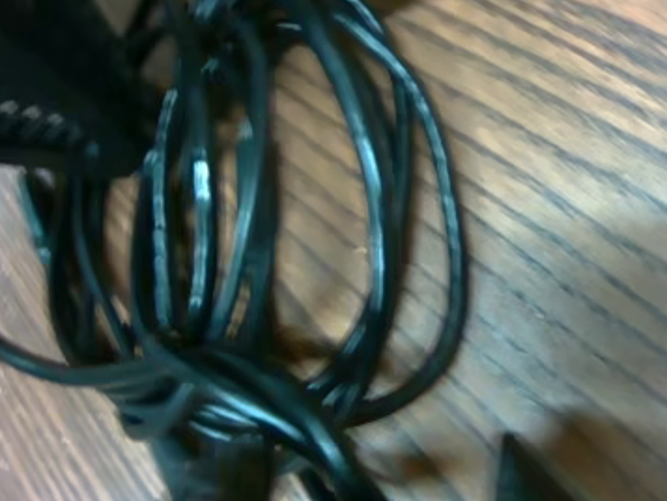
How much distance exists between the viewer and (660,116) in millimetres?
120

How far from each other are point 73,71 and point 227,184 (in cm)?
4.4

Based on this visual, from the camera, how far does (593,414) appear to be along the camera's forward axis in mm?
119

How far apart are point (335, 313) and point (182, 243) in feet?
0.148

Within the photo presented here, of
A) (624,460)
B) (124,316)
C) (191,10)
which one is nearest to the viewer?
(624,460)

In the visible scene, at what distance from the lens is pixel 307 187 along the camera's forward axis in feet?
0.510

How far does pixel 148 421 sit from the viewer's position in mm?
144

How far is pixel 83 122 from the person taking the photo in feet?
0.486

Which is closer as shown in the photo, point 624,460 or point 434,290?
point 624,460

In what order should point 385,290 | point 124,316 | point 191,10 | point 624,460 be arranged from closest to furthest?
1. point 624,460
2. point 385,290
3. point 191,10
4. point 124,316

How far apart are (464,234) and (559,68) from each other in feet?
0.141

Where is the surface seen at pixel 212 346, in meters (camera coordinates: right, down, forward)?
(-0.026, 0.021, 0.136)

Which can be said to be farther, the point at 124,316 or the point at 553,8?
the point at 124,316

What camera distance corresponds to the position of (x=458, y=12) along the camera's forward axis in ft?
0.471

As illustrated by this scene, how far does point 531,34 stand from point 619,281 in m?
0.060

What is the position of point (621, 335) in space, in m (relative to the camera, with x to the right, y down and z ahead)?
(0.058, 0.017, 0.118)

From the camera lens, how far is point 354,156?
0.151 m

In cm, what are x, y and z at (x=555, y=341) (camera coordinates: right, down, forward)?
(4.7, 1.9, 12.4)

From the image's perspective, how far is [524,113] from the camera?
0.133 meters

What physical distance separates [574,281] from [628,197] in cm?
2.1

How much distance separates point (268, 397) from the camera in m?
0.119

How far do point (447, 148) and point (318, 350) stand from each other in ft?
0.188

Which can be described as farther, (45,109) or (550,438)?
(45,109)
